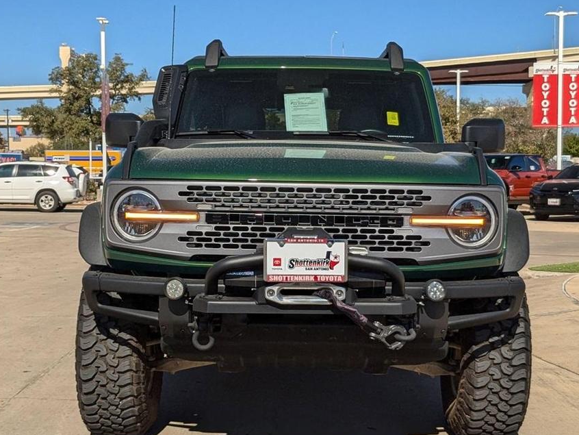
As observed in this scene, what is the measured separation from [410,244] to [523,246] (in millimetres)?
591

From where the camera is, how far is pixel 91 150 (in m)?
39.9

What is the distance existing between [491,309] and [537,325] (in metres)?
3.94

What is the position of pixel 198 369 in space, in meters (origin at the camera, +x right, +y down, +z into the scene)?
(-0.66, 1.09, 5.96)

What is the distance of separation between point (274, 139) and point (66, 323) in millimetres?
3579

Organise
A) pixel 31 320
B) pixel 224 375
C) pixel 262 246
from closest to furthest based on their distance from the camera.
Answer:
pixel 262 246
pixel 224 375
pixel 31 320

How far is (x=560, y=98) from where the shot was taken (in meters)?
27.8

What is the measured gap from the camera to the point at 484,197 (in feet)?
12.3

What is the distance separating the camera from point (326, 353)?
3684 mm

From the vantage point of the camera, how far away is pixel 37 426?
14.9ft

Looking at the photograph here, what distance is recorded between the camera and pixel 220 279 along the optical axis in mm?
3506

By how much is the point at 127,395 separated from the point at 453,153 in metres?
2.09

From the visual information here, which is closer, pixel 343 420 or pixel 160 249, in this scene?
pixel 160 249

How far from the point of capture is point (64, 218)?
2196 cm

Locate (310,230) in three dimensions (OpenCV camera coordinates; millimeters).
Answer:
(90, 56, 3558)

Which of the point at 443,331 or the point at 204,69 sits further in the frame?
the point at 204,69

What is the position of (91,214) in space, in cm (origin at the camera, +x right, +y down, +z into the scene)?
(-95, -2, 400)

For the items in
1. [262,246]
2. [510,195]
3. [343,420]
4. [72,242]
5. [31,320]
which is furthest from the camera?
[510,195]

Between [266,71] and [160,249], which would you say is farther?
[266,71]

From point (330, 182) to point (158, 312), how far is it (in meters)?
0.94

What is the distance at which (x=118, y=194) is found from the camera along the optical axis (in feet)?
12.3

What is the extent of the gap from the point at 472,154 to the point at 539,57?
78.2 metres

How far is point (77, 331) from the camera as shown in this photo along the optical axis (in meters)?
4.17
